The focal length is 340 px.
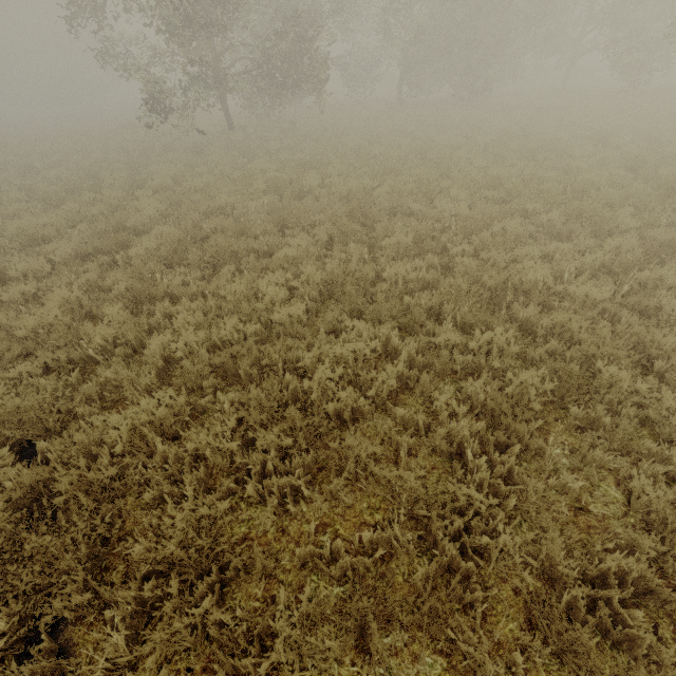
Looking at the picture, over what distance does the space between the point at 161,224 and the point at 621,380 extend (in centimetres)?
984

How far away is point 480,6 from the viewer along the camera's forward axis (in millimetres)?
19844

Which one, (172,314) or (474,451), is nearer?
(474,451)

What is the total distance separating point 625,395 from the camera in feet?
13.0

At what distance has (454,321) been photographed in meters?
5.28

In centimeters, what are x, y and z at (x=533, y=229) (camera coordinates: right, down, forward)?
(435, -240, 751)

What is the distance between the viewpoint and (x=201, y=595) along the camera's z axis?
2613mm

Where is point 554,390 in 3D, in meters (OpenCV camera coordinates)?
(2.57, 0.62, 4.02)

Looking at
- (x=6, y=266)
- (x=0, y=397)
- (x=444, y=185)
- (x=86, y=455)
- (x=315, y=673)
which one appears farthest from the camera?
(x=444, y=185)

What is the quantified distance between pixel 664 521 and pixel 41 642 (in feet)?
17.1

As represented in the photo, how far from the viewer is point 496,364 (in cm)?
410

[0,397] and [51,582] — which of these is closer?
[51,582]

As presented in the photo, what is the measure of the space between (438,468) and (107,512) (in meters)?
3.26

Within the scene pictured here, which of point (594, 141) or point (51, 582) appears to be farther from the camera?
point (594, 141)

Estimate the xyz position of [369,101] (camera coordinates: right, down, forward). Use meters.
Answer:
(2.63, -19.93, 28.53)

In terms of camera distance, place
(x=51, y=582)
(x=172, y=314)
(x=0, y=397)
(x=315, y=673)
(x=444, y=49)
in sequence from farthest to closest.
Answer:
(x=444, y=49) > (x=172, y=314) > (x=0, y=397) > (x=51, y=582) > (x=315, y=673)

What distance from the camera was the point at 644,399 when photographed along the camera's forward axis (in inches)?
156

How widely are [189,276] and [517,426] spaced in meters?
6.13

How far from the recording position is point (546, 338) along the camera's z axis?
5.00 metres

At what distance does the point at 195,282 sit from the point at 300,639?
5889 millimetres

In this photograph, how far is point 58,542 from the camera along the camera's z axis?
8.84 feet
